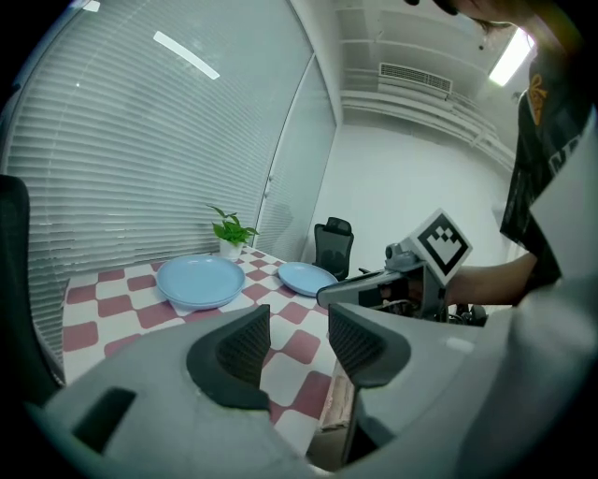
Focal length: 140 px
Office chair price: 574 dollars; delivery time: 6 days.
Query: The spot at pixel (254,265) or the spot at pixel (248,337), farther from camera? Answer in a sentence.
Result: Comparing the spot at pixel (248,337) and the spot at pixel (254,265), the more distant object is the spot at pixel (254,265).
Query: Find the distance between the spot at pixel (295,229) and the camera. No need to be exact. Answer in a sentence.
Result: The camera is separated from the spot at pixel (295,229) by 59 in.
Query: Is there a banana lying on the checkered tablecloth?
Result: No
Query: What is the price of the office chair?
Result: 574 dollars
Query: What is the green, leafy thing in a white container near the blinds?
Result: A potted plant
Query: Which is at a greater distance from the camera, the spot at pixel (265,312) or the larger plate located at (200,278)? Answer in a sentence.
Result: Out of the spot at pixel (265,312) and the larger plate located at (200,278), the one further from the camera is the larger plate located at (200,278).
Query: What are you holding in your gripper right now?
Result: I'm not holding anything; the gripper is open and empty.
